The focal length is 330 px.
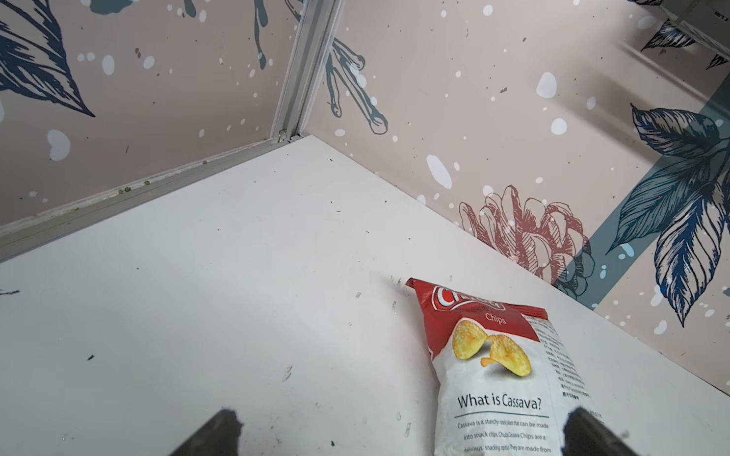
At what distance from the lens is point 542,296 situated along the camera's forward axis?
49.1 centimetres

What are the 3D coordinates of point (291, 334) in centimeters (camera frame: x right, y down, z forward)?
(-5.7, 8.0, 27.2)

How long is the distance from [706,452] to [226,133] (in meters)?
0.743

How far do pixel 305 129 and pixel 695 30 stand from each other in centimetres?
54.5

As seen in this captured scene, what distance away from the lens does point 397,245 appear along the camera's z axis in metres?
0.433

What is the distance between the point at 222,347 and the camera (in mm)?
244

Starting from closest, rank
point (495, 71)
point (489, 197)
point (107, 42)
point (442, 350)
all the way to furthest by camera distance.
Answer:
point (442, 350), point (107, 42), point (495, 71), point (489, 197)

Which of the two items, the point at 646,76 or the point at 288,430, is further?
the point at 646,76

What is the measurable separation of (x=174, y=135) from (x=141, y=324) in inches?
10.09

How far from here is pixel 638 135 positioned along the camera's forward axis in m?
0.459

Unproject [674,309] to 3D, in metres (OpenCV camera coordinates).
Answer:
(0.546, 0.135, 0.525)

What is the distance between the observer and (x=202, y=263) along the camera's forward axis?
293mm

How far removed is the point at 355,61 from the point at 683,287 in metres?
0.660

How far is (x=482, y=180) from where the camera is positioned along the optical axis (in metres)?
0.558

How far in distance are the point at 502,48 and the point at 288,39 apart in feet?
1.055

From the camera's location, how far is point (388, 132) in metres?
0.580

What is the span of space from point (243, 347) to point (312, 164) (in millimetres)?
303

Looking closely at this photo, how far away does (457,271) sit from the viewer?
1.458 ft

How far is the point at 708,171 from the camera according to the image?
1.457 ft

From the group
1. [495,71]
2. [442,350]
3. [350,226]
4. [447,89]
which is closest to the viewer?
[442,350]

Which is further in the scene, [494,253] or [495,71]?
[494,253]

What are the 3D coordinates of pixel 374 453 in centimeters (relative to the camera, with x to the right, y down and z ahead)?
(0.8, 14.5, 22.5)

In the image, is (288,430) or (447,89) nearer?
(288,430)
